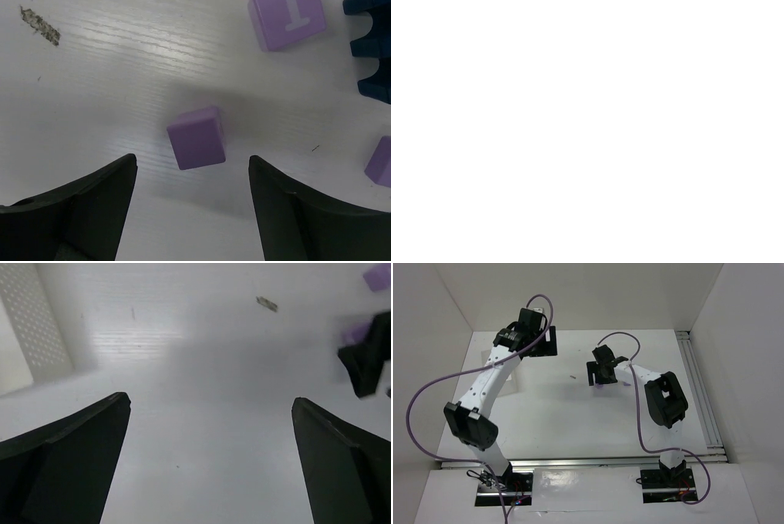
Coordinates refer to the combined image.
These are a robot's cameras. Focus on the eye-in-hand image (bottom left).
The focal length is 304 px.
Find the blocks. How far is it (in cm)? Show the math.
Pixel: (382, 275)
Endpoints: (377, 263), (389, 287)
Apparent size = √((389 − 377)² + (287 − 263)²) = 27 px
Physical size ≈ 3.3 cm
Distance = focal length × physical size ÷ apparent size = 304 × 3.3 ÷ 27 = 37.2 cm
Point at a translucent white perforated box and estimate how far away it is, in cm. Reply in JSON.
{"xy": [21, 310], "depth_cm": 30.8}
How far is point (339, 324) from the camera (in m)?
0.413
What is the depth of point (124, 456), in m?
0.404
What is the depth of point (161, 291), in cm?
38.7
